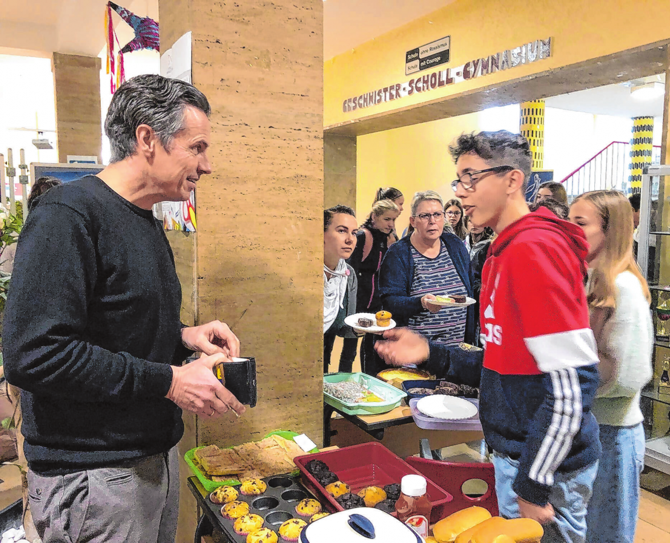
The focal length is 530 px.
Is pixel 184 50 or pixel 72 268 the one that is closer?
pixel 72 268

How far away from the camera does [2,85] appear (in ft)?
35.0

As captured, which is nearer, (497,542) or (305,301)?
(497,542)

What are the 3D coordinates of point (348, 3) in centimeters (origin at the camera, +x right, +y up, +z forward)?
(16, 305, 599)

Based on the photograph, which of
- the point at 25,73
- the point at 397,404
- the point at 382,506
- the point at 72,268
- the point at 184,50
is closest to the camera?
the point at 72,268

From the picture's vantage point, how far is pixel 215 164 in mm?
2047

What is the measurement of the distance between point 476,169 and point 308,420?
1372 mm

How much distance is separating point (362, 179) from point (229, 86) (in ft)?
21.4

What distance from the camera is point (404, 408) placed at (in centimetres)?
244

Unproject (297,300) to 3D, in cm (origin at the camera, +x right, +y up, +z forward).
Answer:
(-16, -12, 227)

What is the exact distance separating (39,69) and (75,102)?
2714 mm

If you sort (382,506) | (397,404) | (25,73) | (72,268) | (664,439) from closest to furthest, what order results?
(72,268) → (382,506) → (397,404) → (664,439) → (25,73)

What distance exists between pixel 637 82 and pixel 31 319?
9810 millimetres

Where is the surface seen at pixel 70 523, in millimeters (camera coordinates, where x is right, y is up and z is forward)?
(-657, -626, 1307)

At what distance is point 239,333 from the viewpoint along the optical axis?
85.0 inches

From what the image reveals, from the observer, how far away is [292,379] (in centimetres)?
231

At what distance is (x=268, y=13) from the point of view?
6.93ft

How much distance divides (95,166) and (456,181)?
389 cm

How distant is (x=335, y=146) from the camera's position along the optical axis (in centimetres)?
812

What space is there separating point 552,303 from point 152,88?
1158 mm

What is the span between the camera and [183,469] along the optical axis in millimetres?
2291

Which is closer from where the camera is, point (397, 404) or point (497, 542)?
point (497, 542)

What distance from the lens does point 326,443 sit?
101 inches
